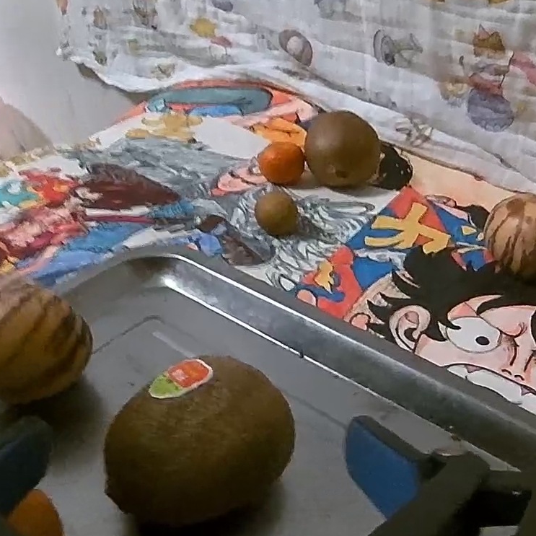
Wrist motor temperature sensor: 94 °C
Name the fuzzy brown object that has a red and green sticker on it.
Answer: A kiwi
How far is the striped melon @ <27, 339> to the tray @ <336, 345>? Roughly is fine.
Answer: 133 millimetres
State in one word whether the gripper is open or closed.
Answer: Open
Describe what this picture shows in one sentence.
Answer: A gripper reaches over a metal tray holding a kiwi and other fruit, with more round fruits beyond it on a surface covered in colourful cartoon artwork.
Does the sticker-marked kiwi @ <199, 440> measure less than 160 millimetres from side to side?
Answer: Yes
In three-dimensional space, how far apart are the orange fruit @ <36, 518> and the sticker-marked kiwi @ <199, 440>? Roughly is fine.
Answer: 57 millimetres
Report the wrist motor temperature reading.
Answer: The wrist motor temperature is 94 °C.
